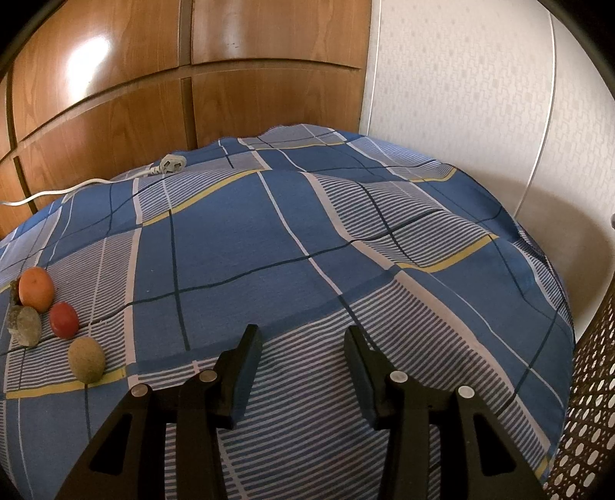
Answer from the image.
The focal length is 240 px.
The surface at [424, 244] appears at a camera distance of 18 centimetres.
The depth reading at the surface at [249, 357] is 9 centimetres.
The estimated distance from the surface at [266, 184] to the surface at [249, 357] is 16 centimetres.
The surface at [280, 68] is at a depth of 33 centimetres.
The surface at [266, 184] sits 20 centimetres from the camera.
